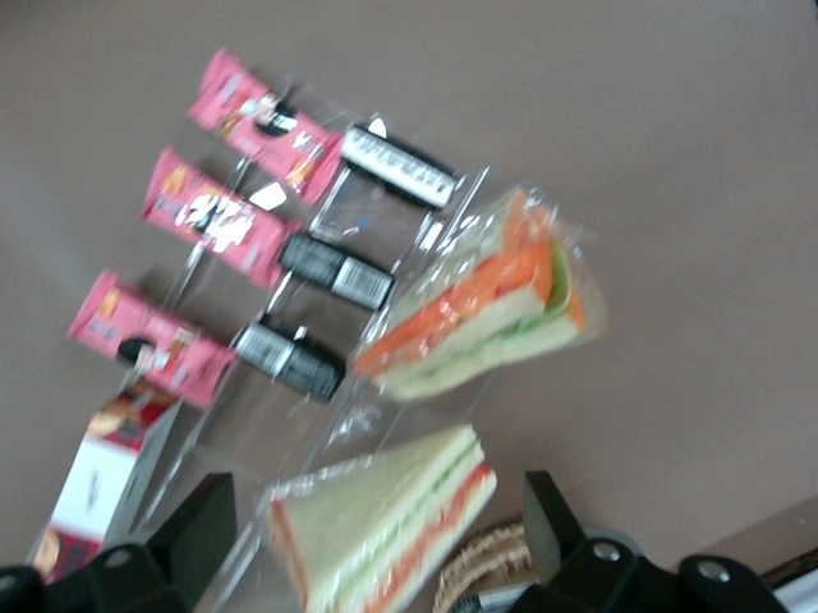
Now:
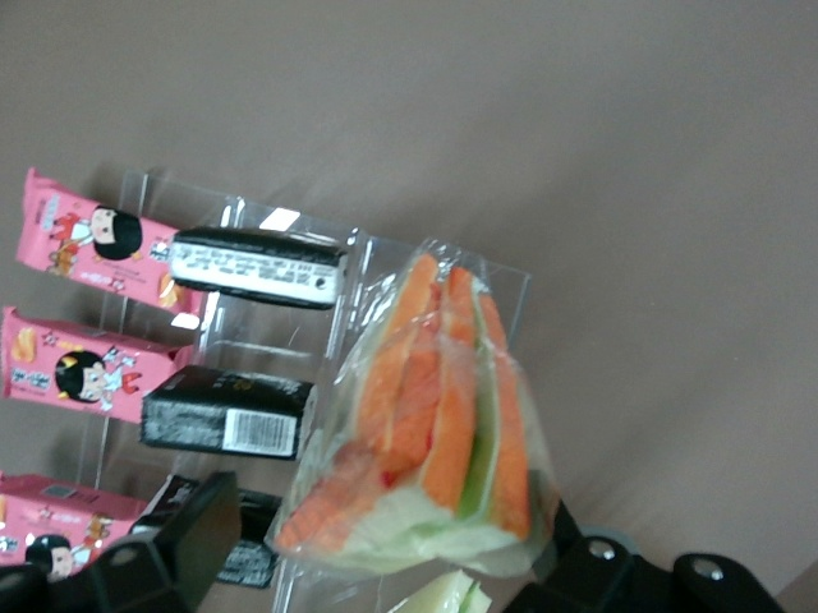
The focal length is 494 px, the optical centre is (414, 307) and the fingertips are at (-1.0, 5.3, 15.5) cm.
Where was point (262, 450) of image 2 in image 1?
[359, 297]
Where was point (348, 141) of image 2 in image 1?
[455, 106]
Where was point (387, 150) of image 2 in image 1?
[484, 121]
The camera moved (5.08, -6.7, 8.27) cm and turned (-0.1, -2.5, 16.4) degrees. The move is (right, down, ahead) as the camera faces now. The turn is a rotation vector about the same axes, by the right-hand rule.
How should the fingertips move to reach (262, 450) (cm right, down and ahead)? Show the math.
Match in image 1: (359, 297)
Lens distortion: small
Without the rotation = (359, 297) rotated by (0.1, 2.5, -16.4) degrees = (380, 309)
Disparity in y = 309 - 450 = -141 px
Pixels from centre = 309 - 307 = 2 px
Depth = (focal length · move down - pixels from centre · move ahead) / disparity = (494 · (-6.7) - 2 · 8.27) / (-141) = (-3309.8 - 16.54) / (-141) = -3326.34 / (-141) = 23.6 cm
Right of the camera = (x - centre x) · depth / focal length = (262 - 414) · 23.6 / 494 = -7.3 cm
Down from the camera = (y - centre y) · depth / focal length = (450 - 307) · 23.6 / 494 = 6.8 cm
From the fingertips = (right, down, depth) - fingertips = (-7.3, 6.8, 23.6) - (-1.0, 5.3, 15.5) = (-6.3, 1.5, 8.1) cm
Between the fingers? no
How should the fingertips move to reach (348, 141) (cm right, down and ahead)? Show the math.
Match in image 1: (455, 106)
Lens distortion: small
Without the rotation = (455, 106) rotated by (0.1, 2.5, -16.4) degrees = (418, 98)
Disparity in x = 418 - 348 = 70 px
Pixels from centre = 418 - 414 = 4 px
Depth = (focal length · move right - pixels from centre · move ahead) / disparity = (494 · 5.08 - 4 · 8.27) / 70 = (2509.52 - 33.08) / 70 = 2476.44 / 70 = 35.4 cm
Right of the camera = (x - centre x) · depth / focal length = (348 - 414) · 35.4 / 494 = -4.7 cm
Down from the camera = (y - centre y) · depth / focal length = (141 - 307) · 35.4 / 494 = -11.9 cm
From the fingertips = (right, down, depth) - fingertips = (-4.7, -11.9, 35.4) - (-1.0, 5.3, 15.5) = (-3.7, -17.2, 19.9) cm
Between the fingers? no
